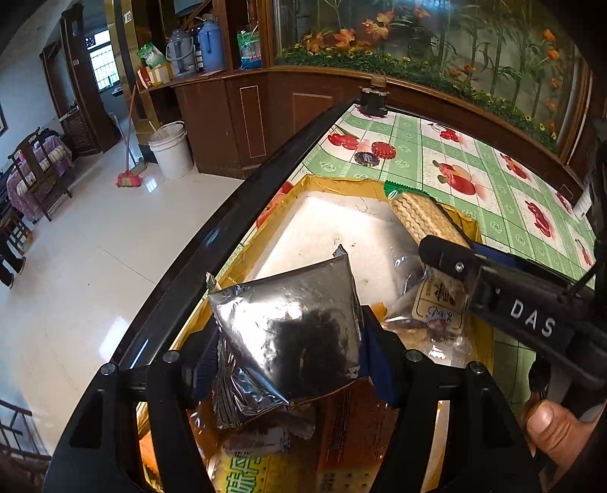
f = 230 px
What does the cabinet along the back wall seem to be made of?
It seems to be made of wood.
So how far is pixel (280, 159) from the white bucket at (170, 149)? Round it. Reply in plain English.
From pixel (280, 159) to the white bucket at (170, 149) it is 151 cm.
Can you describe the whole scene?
Black grippers are being used over a box of packaged items on a table with a green and white fruit-patterned cover. One holds a shiny silver packet, and a hand is visible at the right. Behind the table are brown wooden furniture, a decorative panel of plants and flowers, and a pale shiny floor with a broom and a bucket.
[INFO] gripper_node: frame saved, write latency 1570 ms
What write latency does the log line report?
The log line reports a write latency of 1570 ms.
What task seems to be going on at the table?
Picking up or placing packaged snacks
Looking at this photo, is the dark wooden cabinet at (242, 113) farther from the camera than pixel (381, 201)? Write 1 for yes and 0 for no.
1
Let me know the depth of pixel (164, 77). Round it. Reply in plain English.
The picture puts pixel (164, 77) at a depth of 108 cm.
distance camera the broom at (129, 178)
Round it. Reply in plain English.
The camera sees the broom at (129, 178) at a depth of 159 cm.
